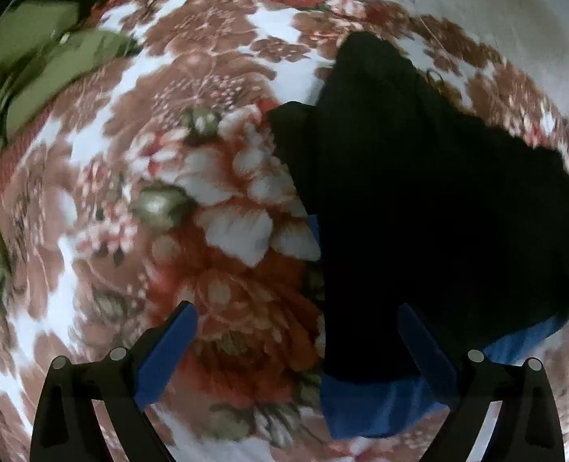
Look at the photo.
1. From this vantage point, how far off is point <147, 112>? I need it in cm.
Around 22.3 centimeters.
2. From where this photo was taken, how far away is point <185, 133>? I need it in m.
Around 0.213 meters.
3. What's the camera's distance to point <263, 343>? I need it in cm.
Around 16.2 centimeters.
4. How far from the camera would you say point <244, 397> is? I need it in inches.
Around 5.7 inches.
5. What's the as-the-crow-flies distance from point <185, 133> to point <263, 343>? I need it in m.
Around 0.198 meters.
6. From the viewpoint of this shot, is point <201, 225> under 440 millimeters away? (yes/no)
Yes.
